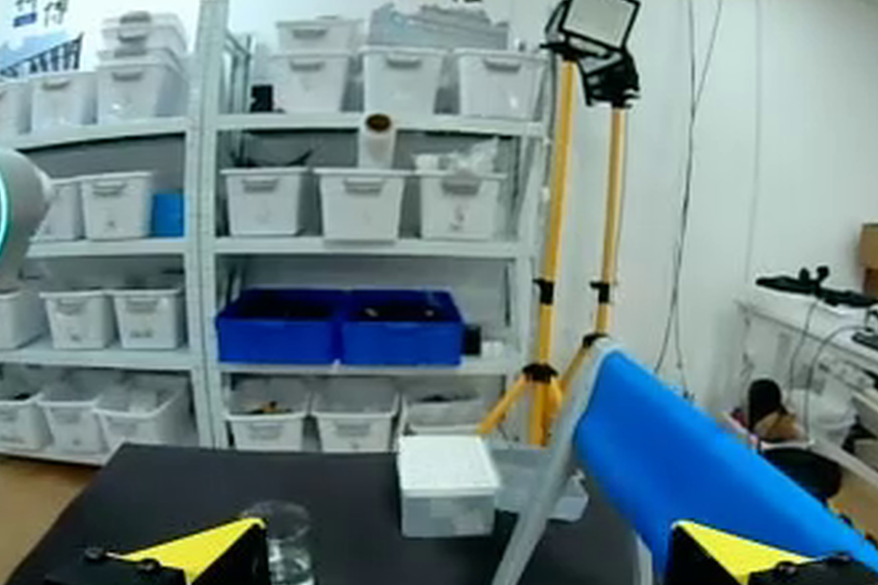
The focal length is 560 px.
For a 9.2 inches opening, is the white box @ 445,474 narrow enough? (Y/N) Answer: Y
